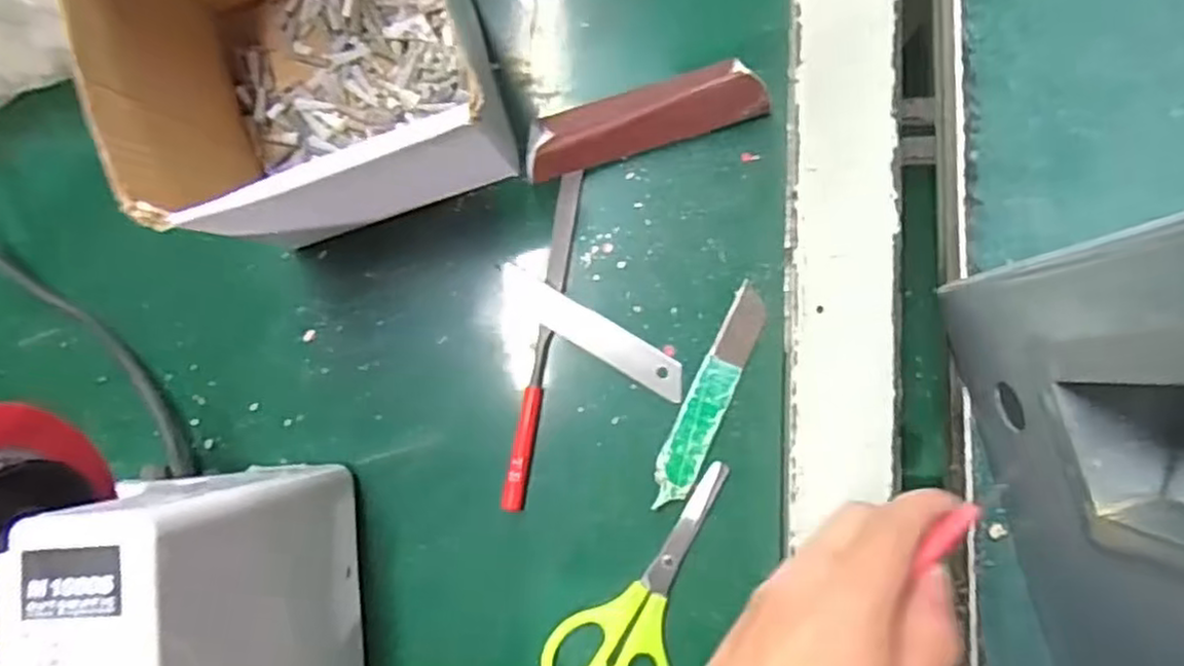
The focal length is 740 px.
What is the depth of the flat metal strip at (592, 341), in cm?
36.4
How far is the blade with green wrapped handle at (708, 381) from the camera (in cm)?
35.5
